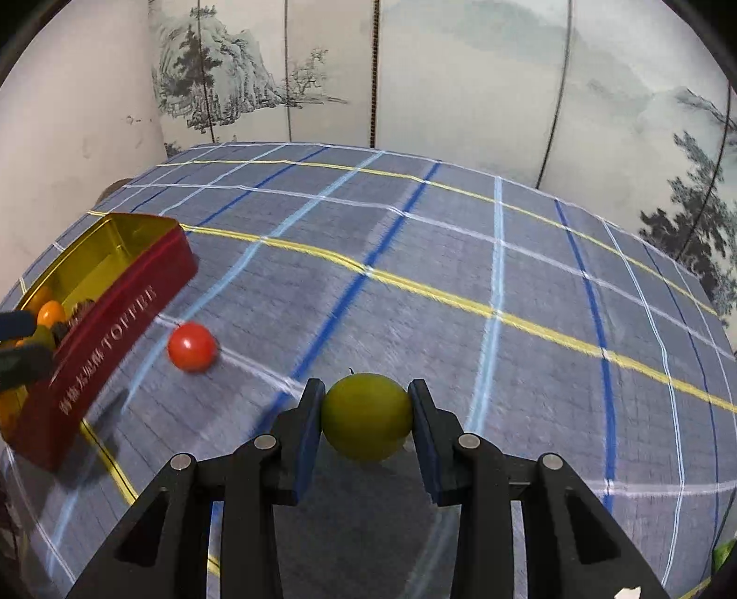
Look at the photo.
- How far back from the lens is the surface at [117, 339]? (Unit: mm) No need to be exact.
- It's roughly 148 millimetres from the lens.
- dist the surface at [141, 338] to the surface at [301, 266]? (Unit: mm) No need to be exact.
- approx 144 millimetres
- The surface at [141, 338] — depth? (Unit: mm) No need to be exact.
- That's 169 millimetres.
